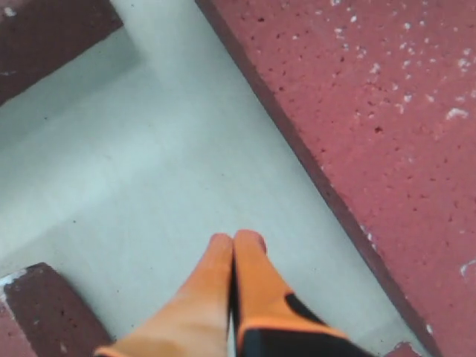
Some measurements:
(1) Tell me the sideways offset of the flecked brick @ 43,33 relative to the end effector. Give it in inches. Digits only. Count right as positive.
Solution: -3.3
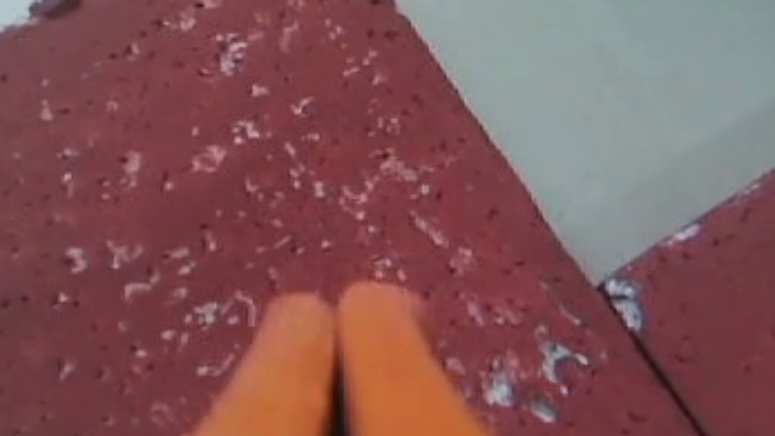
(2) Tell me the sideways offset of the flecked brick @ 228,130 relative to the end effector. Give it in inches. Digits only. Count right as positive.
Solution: -0.9
